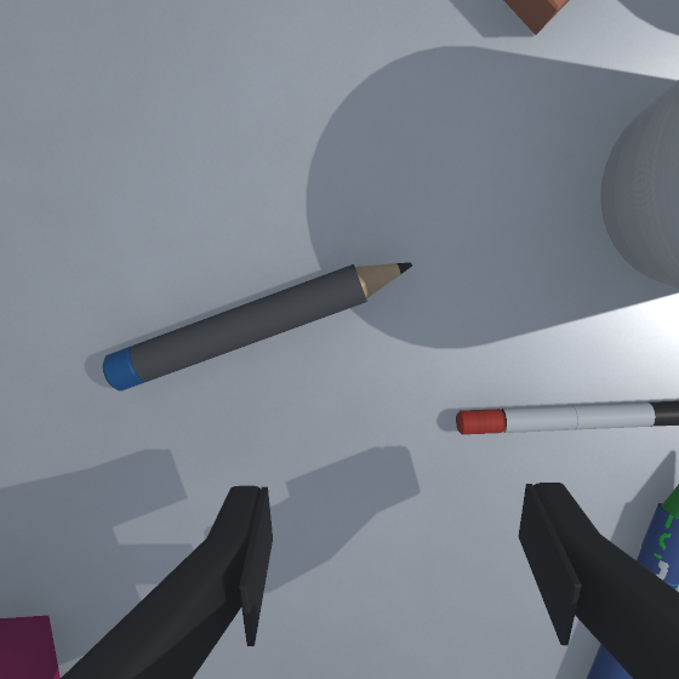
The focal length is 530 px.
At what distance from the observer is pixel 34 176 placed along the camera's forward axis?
15.3 centimetres

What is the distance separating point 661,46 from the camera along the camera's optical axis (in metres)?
0.146

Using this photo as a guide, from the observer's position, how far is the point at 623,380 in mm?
160

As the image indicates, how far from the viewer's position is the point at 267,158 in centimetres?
15.2

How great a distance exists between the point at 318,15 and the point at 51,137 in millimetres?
82

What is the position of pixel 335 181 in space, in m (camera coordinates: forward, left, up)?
(0.152, 0.001, 0.045)

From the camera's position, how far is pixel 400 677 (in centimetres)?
17.6

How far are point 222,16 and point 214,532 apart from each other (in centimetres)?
13.4

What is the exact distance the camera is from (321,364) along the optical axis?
0.160 metres

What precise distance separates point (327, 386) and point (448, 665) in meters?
0.101

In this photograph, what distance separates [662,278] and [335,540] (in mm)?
120

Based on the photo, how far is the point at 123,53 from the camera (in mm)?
148

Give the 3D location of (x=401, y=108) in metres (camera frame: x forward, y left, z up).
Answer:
(0.149, -0.017, 0.064)

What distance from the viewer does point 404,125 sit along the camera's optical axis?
5.89 inches

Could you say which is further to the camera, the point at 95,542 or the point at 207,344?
the point at 95,542
